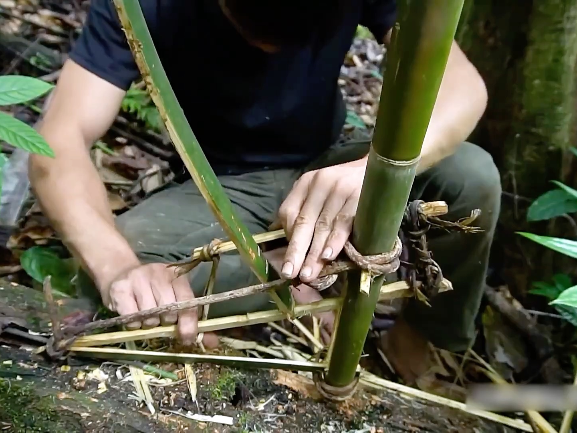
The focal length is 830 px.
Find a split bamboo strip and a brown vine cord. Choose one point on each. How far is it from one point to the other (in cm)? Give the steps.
Split bamboo strip: at (233, 320), depth ≈ 92.2 cm
Brown vine cord: at (326, 277), depth ≈ 83.9 cm
Difference across the image ≈ 11.4 cm
Depth difference = 92.2 − 83.9 = 8.3 cm
Straight-line distance = √(difference across the image² + depth difference²) = √(11.4² + 8.3²) = 14.1 cm
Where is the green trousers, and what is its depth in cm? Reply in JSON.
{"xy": [265, 198], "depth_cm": 138.5}
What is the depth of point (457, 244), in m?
1.259
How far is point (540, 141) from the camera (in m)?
1.453
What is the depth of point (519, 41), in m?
1.417
